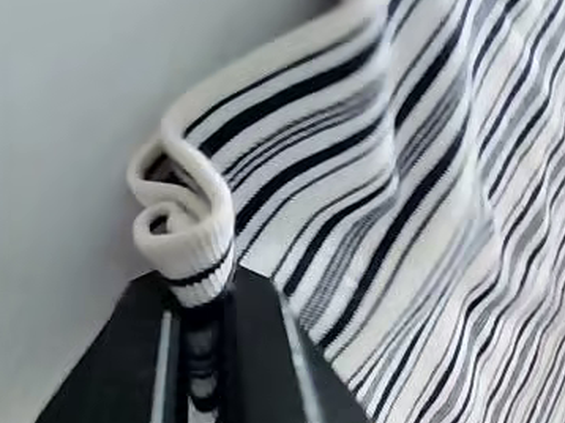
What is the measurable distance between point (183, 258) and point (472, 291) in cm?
12.2

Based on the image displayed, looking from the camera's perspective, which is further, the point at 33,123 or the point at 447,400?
the point at 447,400

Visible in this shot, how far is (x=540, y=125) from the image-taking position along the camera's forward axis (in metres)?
0.190

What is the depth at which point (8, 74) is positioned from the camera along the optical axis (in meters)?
0.074

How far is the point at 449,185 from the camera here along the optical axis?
0.134 meters

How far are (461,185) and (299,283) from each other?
56 mm

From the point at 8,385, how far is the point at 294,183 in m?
0.069

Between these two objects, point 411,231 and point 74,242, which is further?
point 411,231

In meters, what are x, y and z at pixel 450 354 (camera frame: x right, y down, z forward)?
(0.053, 0.046, 0.160)

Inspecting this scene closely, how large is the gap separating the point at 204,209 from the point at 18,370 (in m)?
0.048

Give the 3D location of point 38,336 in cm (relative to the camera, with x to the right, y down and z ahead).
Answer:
(-4.6, 2.4, 8.3)

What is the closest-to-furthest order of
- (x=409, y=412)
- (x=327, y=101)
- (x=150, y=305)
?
1. (x=150, y=305)
2. (x=327, y=101)
3. (x=409, y=412)

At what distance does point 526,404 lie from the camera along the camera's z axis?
218mm

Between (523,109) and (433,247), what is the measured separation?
0.071 metres

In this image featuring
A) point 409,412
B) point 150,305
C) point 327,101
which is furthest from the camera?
point 409,412

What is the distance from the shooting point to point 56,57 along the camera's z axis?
7.8 cm

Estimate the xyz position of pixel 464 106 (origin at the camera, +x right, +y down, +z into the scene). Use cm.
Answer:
(4.4, -2.6, 13.0)

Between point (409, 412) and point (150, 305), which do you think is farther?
point (409, 412)

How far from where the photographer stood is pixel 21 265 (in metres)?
0.080

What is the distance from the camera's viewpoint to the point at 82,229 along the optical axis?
84mm

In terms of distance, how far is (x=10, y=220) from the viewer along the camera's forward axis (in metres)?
0.077

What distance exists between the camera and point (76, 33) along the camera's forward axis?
0.080 meters
